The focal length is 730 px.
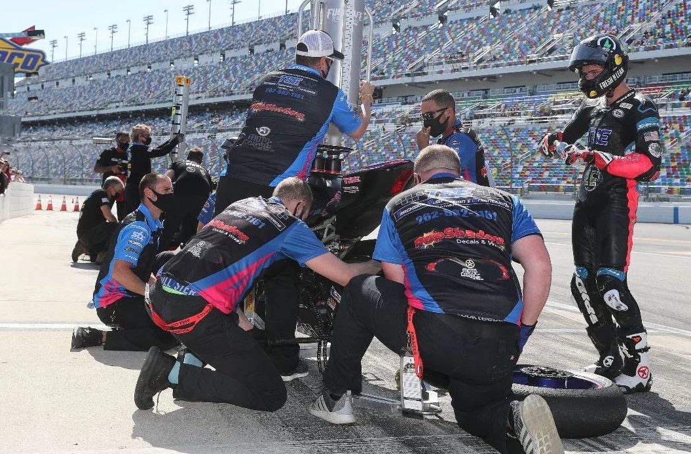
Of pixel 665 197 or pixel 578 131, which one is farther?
pixel 665 197

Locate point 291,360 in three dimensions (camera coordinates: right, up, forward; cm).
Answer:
(-29, -72, 398)

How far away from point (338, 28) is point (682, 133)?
2324 cm

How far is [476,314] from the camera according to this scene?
2.86 meters

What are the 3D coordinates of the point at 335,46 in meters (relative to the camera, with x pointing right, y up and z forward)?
(-0.07, 1.28, 5.16)

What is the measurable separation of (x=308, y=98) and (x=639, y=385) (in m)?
2.37

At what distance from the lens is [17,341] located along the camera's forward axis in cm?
459

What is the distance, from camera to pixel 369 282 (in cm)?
314

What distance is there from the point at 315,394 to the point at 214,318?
28.3 inches

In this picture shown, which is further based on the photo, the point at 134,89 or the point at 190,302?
the point at 134,89

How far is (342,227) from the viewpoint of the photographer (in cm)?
391

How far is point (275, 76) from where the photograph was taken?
13.7 feet

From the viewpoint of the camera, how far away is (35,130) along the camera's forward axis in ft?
247

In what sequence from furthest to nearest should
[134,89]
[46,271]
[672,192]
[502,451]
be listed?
[134,89]
[672,192]
[46,271]
[502,451]

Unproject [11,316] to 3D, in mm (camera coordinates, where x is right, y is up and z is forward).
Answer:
(-2501, -669, 5491)

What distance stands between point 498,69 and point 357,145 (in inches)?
324

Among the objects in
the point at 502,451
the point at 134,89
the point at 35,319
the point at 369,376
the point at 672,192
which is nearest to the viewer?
the point at 502,451

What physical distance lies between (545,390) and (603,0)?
122 feet

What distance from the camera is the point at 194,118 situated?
56347mm

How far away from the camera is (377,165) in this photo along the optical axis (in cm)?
377

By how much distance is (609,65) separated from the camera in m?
4.18

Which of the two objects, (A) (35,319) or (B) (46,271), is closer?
(A) (35,319)

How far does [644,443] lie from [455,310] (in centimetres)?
103
